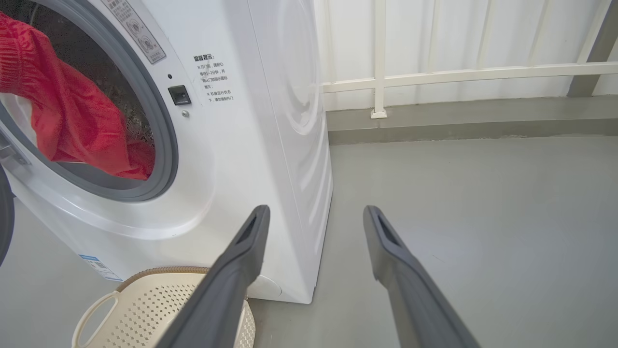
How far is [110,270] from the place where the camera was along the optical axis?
60.1cm

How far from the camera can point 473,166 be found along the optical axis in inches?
33.37

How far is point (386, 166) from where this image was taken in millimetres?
942

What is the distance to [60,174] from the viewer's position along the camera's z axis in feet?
1.388

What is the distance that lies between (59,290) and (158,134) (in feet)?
2.509

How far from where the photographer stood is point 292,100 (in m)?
0.381

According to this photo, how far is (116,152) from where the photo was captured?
332mm

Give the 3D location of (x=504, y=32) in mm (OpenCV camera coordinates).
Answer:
(773, -631, 881)

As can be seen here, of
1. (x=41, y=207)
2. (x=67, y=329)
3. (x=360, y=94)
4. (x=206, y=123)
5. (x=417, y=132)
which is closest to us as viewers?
(x=206, y=123)

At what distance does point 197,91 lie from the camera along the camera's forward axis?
254mm

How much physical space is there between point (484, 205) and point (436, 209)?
139mm

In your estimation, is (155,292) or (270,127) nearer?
(270,127)

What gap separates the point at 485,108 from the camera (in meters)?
1.034

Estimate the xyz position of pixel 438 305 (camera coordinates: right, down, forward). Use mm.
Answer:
(35, 30, 62)

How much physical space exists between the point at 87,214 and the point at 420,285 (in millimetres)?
628

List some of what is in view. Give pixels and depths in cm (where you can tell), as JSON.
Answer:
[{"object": "cream basket", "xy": [159, 309], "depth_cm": 54.3}, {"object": "low kerb", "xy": [458, 123], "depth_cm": 96.8}, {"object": "dark curved strip", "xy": [3, 217]}, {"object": "white railing", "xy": [434, 75], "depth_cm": 101.7}]

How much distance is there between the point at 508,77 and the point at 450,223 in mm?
756

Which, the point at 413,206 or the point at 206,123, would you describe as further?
the point at 413,206
